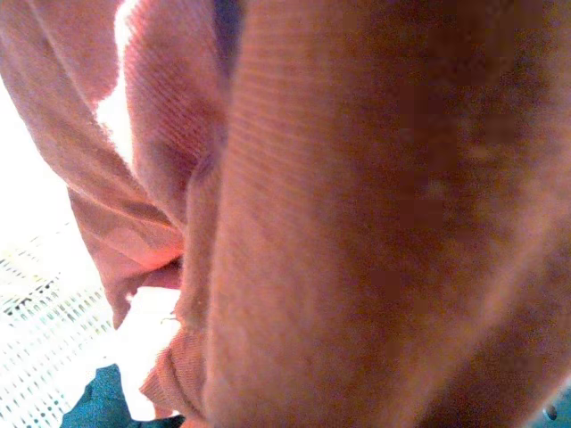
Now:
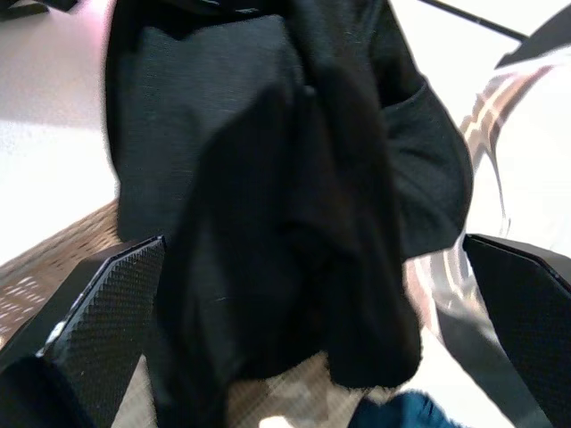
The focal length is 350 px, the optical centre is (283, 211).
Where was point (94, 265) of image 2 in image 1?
on the gripper
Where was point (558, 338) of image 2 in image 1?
on the gripper
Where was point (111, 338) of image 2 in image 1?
on the gripper
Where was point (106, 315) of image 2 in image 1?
on the gripper
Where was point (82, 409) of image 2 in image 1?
on the gripper
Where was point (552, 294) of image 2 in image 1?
on the gripper
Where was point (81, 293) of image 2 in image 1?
on the gripper
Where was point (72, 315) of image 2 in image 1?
on the gripper
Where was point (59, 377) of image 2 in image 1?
on the gripper
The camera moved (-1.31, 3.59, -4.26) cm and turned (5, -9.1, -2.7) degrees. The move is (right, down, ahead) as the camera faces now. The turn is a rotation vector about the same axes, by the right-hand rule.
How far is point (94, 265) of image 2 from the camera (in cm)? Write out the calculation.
In image 1: it moves with the camera, so can't triangulate
Estimated depth ≈ 8.1 cm
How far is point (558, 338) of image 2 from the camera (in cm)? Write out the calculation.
In image 1: it moves with the camera, so can't triangulate
Estimated depth ≈ 7.0 cm
